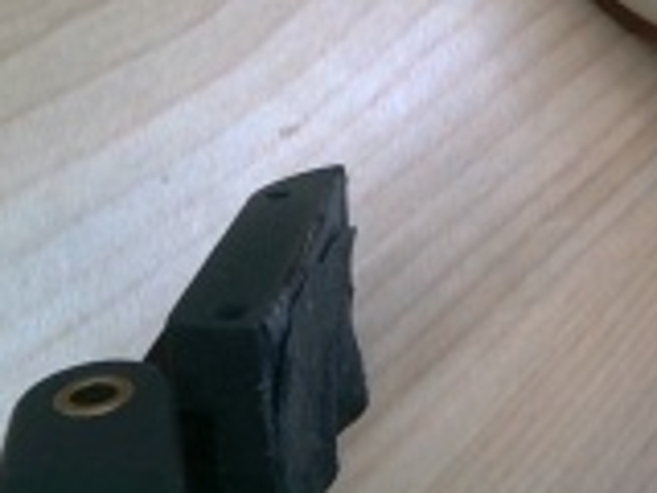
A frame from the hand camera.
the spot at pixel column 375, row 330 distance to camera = 13.2 cm
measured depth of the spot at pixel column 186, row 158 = 13.5 cm
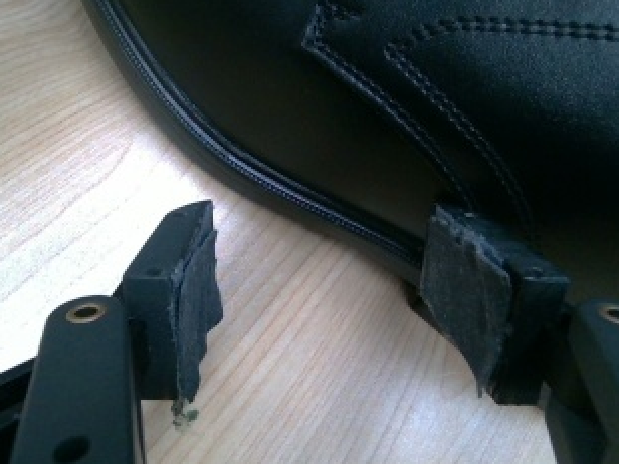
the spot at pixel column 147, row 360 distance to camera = 7.3 cm
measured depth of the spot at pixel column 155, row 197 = 13.4 cm
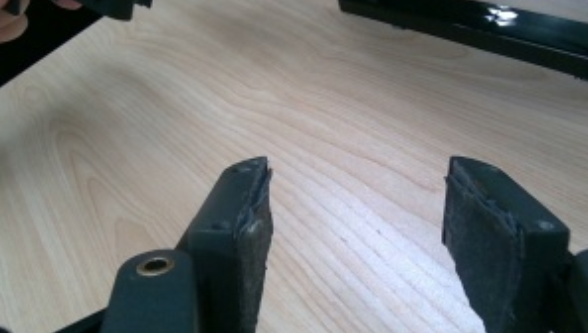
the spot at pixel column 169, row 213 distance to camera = 26.7 cm
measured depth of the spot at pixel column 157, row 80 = 37.8 cm
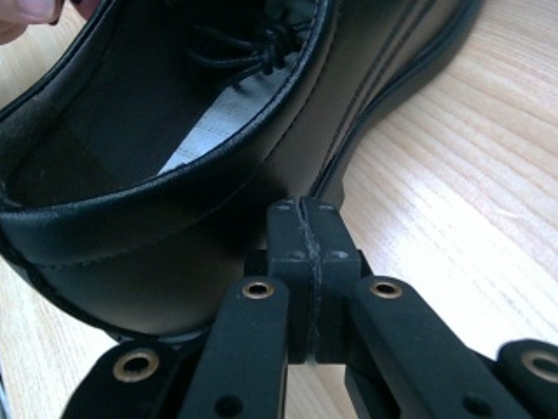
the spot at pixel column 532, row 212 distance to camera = 13.9 cm
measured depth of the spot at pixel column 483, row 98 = 16.5 cm
